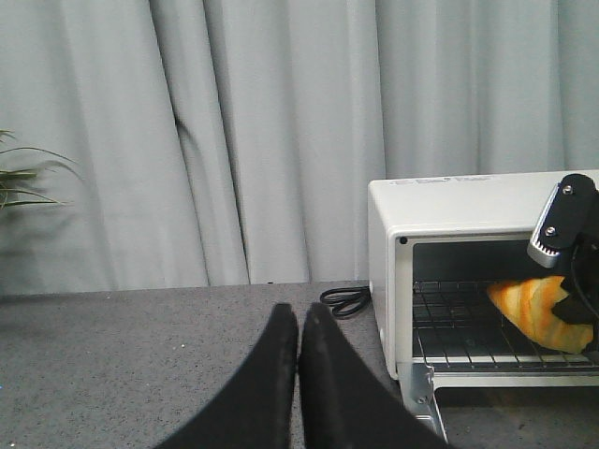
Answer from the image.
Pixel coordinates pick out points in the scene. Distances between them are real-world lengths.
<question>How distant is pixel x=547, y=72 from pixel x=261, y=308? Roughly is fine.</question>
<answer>around 22 inches</answer>
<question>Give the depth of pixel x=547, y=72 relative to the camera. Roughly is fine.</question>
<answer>around 27 inches</answer>
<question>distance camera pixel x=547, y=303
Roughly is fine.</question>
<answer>around 18 inches</answer>
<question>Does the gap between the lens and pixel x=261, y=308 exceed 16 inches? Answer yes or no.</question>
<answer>yes</answer>
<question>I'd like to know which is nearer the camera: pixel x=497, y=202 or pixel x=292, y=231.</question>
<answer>pixel x=497, y=202</answer>
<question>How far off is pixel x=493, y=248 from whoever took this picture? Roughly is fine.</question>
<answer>around 24 inches</answer>
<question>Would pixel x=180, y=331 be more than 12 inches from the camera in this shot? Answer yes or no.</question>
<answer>yes</answer>
